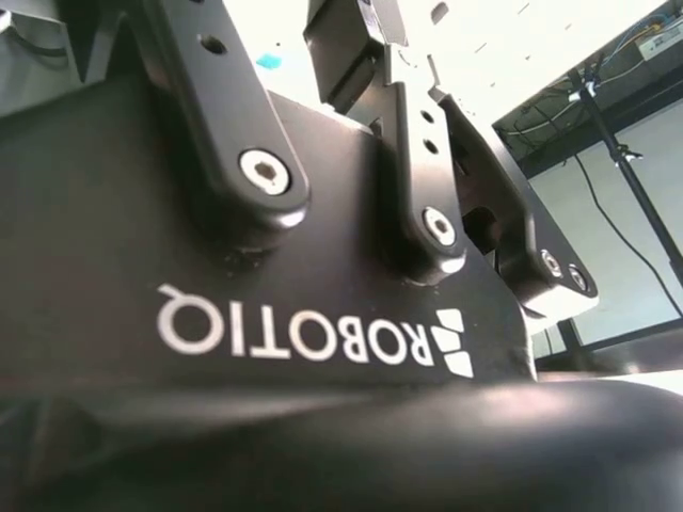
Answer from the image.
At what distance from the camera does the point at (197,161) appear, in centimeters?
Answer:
About 6.4 cm.
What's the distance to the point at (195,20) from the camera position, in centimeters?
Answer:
About 7.7 cm.
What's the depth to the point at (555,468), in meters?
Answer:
About 0.061 m.
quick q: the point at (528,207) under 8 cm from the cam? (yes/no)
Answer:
No.
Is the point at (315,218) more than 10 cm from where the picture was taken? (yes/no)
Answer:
No.
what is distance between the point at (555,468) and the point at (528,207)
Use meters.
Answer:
About 0.080 m.
